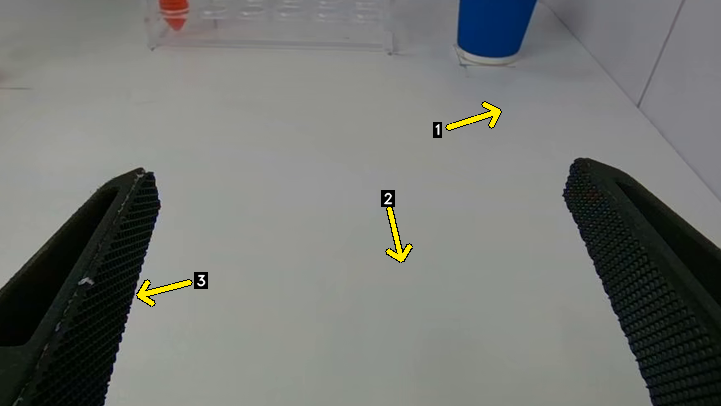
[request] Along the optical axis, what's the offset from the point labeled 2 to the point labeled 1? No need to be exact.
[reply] It's 137 mm deeper.
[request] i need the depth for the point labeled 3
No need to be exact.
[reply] Around 267 mm.
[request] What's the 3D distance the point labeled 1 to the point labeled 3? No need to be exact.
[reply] Somewhere around 305 mm.
